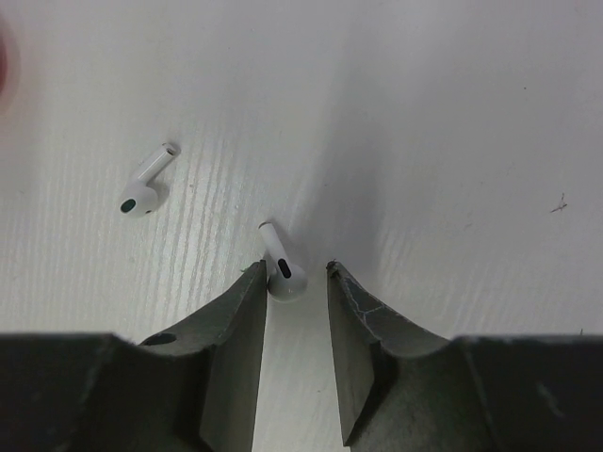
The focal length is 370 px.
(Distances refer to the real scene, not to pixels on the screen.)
<question>Calculate the distance from the point at x=59, y=56 to the point at x=594, y=357.</question>
<answer>18.0 cm</answer>
<question>Could you work out the distance between the point at x=547, y=165 and the point at x=366, y=429?</question>
<answer>12.3 cm</answer>
<question>How much further from the camera does the point at x=525, y=137 appear to be than the point at x=366, y=429?</question>
<answer>6.6 cm</answer>
<question>How far is the point at x=335, y=224 from me, looking through this camera?</question>
<answer>14.8 cm</answer>
<question>How far does the point at x=594, y=357 lie from the point of view of this shot?</question>
<answer>3.3 cm</answer>
<question>How far is the point at x=104, y=146 from me, looking through this camera?</question>
<answer>14.7 cm</answer>
<question>what is distance of the point at x=59, y=56 to the camera</question>
<answer>14.1 cm</answer>
